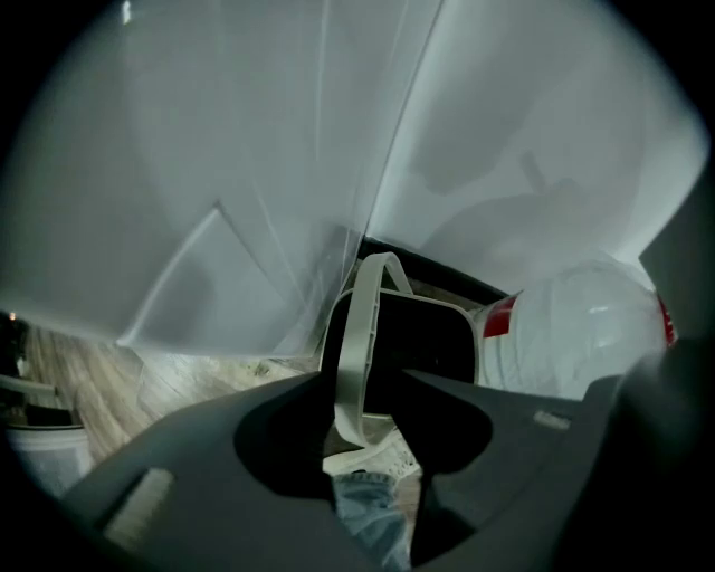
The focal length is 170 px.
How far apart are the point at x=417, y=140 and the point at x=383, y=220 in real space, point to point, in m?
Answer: 0.164 metres
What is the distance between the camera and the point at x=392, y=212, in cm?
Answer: 30.6 centimetres
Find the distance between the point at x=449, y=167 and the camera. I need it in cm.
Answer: 20.0 centimetres
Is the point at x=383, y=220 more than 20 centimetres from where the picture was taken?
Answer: yep
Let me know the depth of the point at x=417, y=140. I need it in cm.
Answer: 18.2 centimetres
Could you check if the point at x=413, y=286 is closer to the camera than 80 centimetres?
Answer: yep
